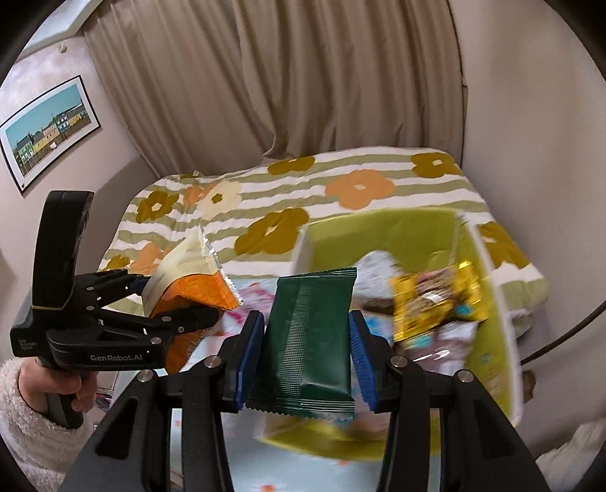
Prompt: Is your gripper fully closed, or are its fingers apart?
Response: My gripper's fingers are apart, with a packet between them.

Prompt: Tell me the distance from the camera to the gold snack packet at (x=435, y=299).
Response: Approx. 237 mm.

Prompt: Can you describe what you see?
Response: I see a room with a beige curtain, a flower-patterned bed or couch and a framed picture, and in front of them a yellow-green bin of snack packets, a green packet between my fingers, and someone's hand working another black gripper that holds an orange and white packet.

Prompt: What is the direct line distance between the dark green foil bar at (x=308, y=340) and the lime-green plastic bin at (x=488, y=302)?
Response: Approx. 239 mm.

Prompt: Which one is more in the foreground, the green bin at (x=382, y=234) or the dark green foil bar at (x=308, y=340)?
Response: The dark green foil bar.

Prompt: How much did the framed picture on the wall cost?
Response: I can't tell what the picture cost from what I see.

